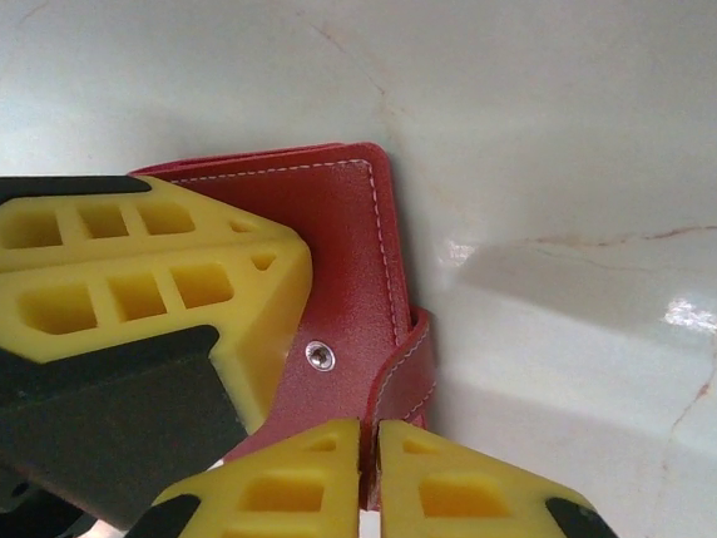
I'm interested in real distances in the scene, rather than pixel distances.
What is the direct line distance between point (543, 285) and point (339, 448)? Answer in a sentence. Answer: The distance of point (543, 285) from point (339, 448) is about 5.6 centimeters.
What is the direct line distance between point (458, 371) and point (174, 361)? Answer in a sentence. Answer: The distance of point (458, 371) from point (174, 361) is about 7.5 centimeters.
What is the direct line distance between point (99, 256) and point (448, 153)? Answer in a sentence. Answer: The distance of point (99, 256) from point (448, 153) is about 7.0 centimeters.
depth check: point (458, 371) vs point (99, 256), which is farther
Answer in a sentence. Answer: Between point (99, 256) and point (458, 371), the one that lies farther from the camera is point (458, 371).
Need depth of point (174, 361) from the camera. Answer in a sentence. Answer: Along the camera's viewing axis, point (174, 361) is 7.7 centimeters out.
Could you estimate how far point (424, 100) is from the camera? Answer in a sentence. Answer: Point (424, 100) is at a depth of 10.1 centimeters.
